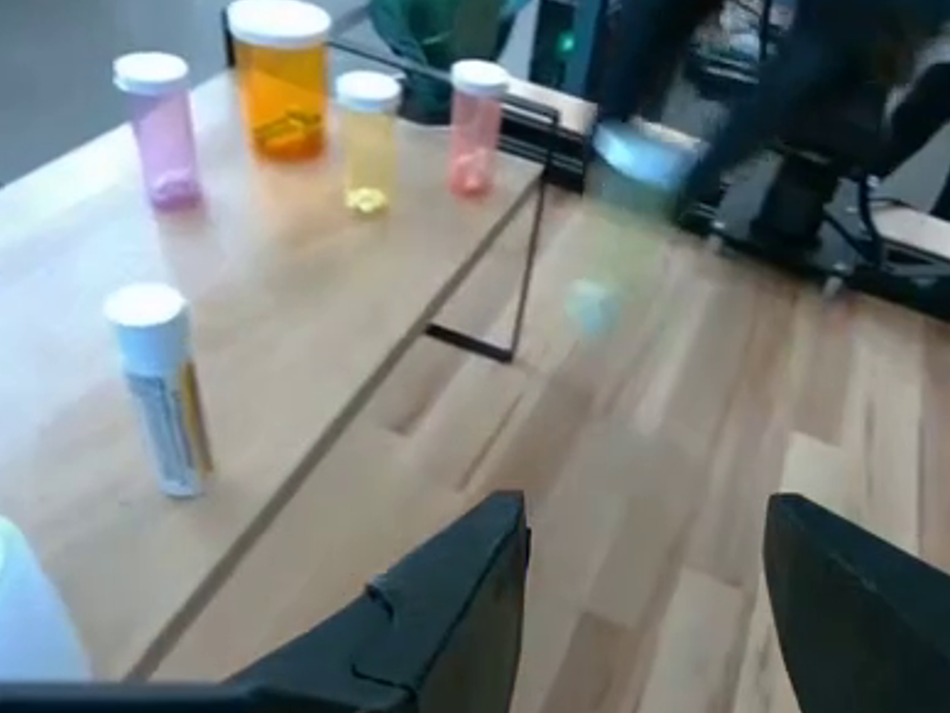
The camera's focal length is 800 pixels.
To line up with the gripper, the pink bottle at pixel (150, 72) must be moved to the right in this image.
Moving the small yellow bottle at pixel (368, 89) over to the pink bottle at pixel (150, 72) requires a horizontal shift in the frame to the left.
